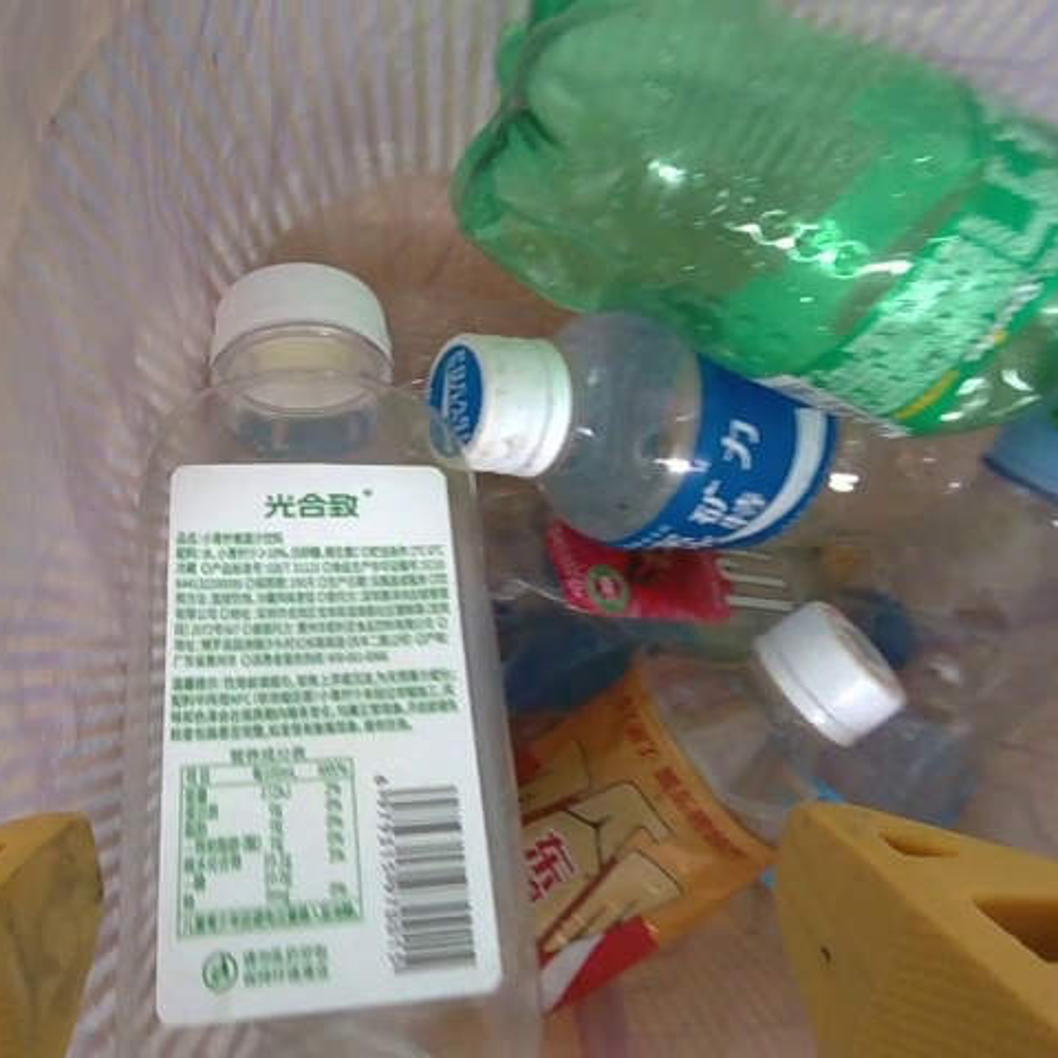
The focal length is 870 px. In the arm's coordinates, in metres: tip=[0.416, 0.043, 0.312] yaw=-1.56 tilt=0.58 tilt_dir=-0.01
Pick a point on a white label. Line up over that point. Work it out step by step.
White label: at (320, 728)
Where the gripper would land: (435, 777)
Gap right in the image ~ -0.019 m
Gap up in the image ~ 0.009 m
Image right, in the arm's axes = (cos(yaw), sin(yaw)) = (cos(-1.56), sin(-1.56)) = (0.011, -1.000)
Image up, in the arm's axes = (-sin(yaw), cos(yaw)) = (1.000, 0.011)
Move = gap right * image right + gap up * image up = -0.019 * (0.011, -1.000) + 0.009 * (1.000, 0.011) = (0.009, 0.019) m
Goal = tip + move = (0.416, 0.043) + (0.009, 0.019) = (0.425, 0.062) m
Distance to move = sqrt(0.009**2 + 0.019**2) = 0.021 m
Lined up before moving (within 0.02 m)? 0.021 >= 0.02, so no
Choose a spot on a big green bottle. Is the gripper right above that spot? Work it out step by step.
Big green bottle: at (805, 210)
Where the gripper would land: (435, 777)
Gap right in the image ~ 0.062 m
Gap up in the image ~ 0.091 m
Image right, in the arm's axes = (cos(yaw), sin(yaw)) = (cos(-1.56), sin(-1.56)) = (0.011, -1.000)
Image up, in the arm's axes = (-sin(yaw), cos(yaw)) = (1.000, 0.011)
Move = gap right * image right + gap up * image up = 0.062 * (0.011, -1.000) + 0.091 * (1.000, 0.011) = (0.092, -0.061) m
Goal = tip + move = (0.416, 0.043) + (0.092, -0.061) = (0.508, -0.018) m
Distance to move = sqrt(0.092**2 + (-0.061)**2) = 0.110 m
Lined up (within 0.02 m)? 0.110 >= 0.02, so no
